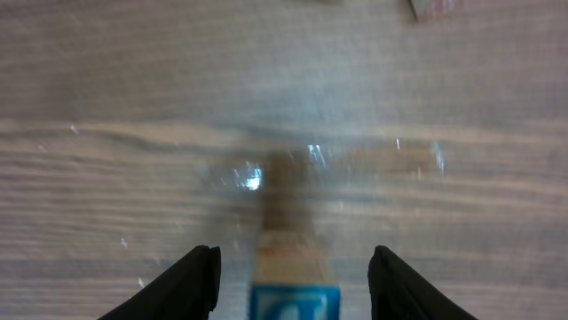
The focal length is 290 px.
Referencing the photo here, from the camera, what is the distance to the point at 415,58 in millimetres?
153

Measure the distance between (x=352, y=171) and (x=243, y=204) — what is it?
0.060 metres

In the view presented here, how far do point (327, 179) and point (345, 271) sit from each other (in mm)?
49

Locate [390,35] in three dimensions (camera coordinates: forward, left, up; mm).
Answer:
(153, -56, 67)

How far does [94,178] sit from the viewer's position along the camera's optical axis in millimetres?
150

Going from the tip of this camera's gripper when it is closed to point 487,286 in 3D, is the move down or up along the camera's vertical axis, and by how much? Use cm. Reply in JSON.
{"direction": "down", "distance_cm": 3.3}

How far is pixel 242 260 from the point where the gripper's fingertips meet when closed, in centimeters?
6.2

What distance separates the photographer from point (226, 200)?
0.151 m

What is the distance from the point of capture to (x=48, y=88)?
0.151 meters

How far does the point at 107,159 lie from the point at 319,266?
0.124 meters

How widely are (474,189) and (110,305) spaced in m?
0.202

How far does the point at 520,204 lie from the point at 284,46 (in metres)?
0.151

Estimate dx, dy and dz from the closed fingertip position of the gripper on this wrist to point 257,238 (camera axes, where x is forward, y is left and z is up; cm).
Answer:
(5.6, 1.3, -0.7)

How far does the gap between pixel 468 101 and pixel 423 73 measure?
28 mm

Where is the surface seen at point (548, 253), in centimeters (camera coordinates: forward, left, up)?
(15.2, -14.1, -5.0)

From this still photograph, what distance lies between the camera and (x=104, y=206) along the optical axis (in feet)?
0.492

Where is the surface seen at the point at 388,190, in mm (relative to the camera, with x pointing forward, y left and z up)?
(152, -54, -16)

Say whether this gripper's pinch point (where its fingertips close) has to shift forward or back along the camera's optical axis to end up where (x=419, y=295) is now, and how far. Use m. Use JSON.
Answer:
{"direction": "back", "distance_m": 0.032}

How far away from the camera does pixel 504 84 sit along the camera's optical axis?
153mm

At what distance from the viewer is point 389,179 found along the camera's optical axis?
152 millimetres

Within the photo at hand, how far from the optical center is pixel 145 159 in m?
0.151

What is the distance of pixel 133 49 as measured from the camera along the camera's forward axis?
15.2 cm
